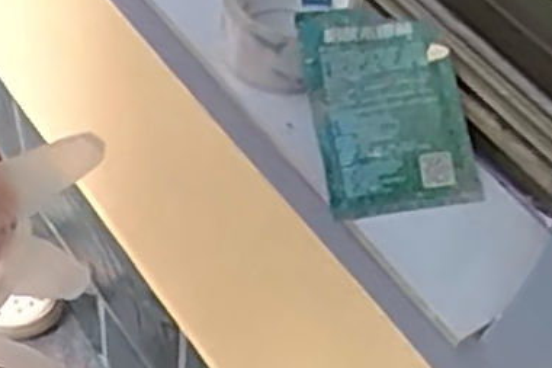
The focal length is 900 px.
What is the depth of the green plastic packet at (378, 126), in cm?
57.1
